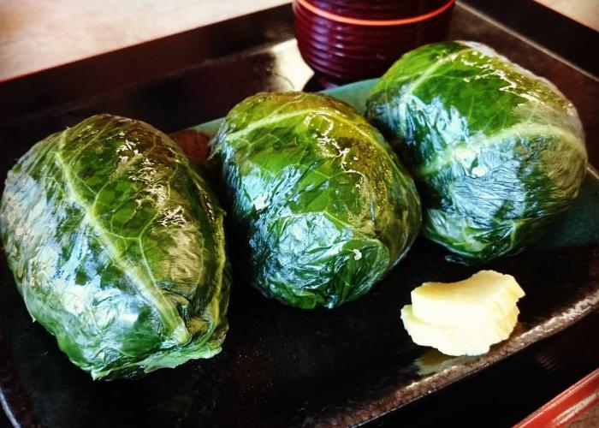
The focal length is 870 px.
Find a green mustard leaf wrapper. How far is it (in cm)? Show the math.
Location: (481, 145)
Edges: (411, 51), (544, 233)
Size in pixels = √((544 − 411)² + (233 − 51)²) = 225 px
True size ≈ 7.5 cm
Depth = focal length × true size ÷ size in pixels = 870 × 7.5 ÷ 225 = 29.0 cm
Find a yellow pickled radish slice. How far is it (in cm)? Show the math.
Location: (459, 334)
Edges: (407, 331), (509, 334)
Size in pixels = √((509 − 407)² + (334 − 331)²) = 102 px
True size ≈ 3.2 cm
Depth = focal length × true size ÷ size in pixels = 870 × 3.2 ÷ 102 = 27.3 cm
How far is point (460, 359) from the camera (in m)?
0.275
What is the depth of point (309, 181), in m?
0.268
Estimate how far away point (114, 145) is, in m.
0.269
